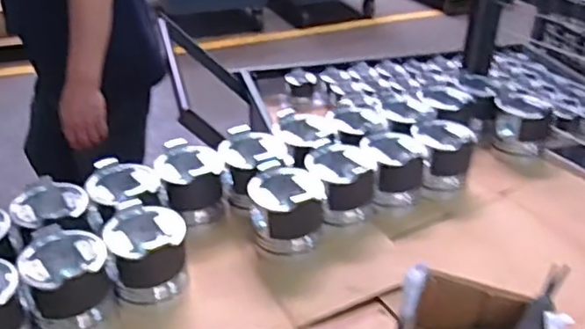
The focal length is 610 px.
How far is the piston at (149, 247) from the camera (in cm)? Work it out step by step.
Edges: (141, 203), (141, 304)
True span ≈ 12.9 cm
Span in pixels = 304 - 203 = 101 px
Depth = focal length × true span / span in pixels = 610 × 12.9 / 101 = 77.9 cm
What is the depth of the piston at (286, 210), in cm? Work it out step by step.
Edges: (286, 166), (286, 255)
True span ≈ 12.3 cm
Span in pixels = 255 - 166 = 89 px
Depth = focal length × true span / span in pixels = 610 × 12.3 / 89 = 84.3 cm
